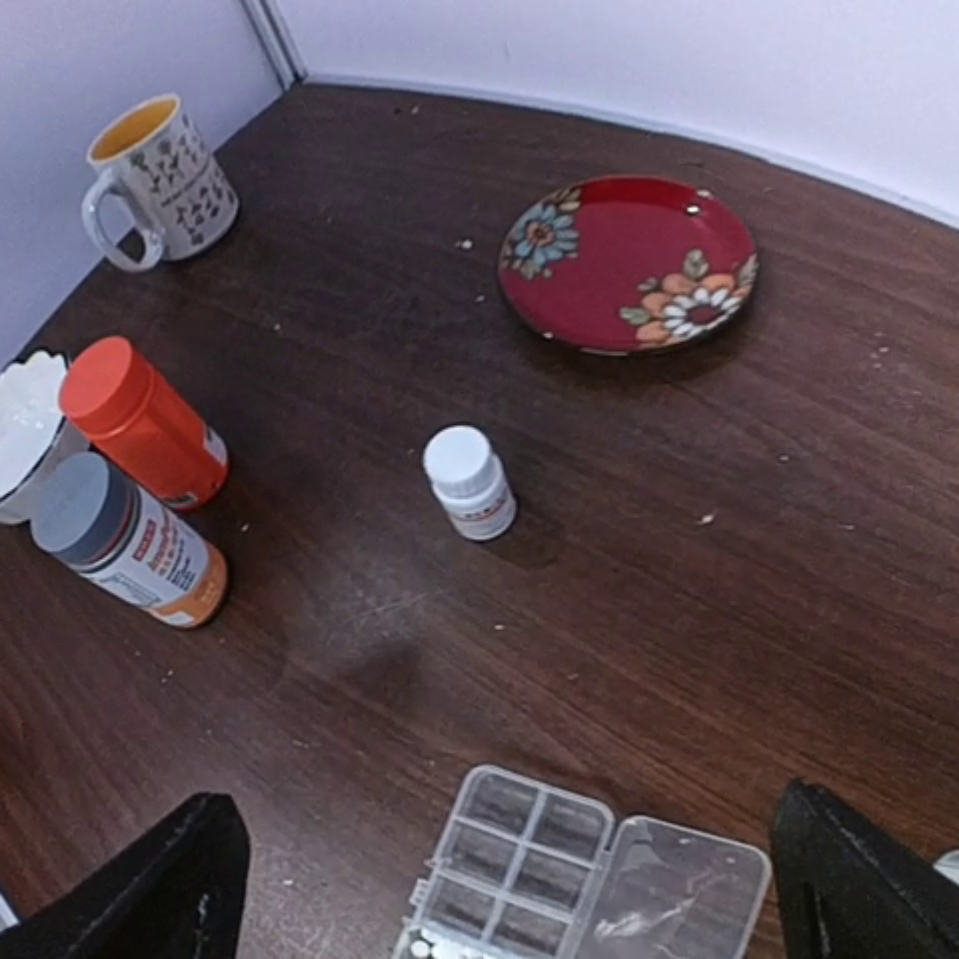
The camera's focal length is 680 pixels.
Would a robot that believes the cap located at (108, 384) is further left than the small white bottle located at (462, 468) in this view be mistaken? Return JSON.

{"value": "no"}

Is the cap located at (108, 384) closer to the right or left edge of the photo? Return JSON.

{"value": "left"}

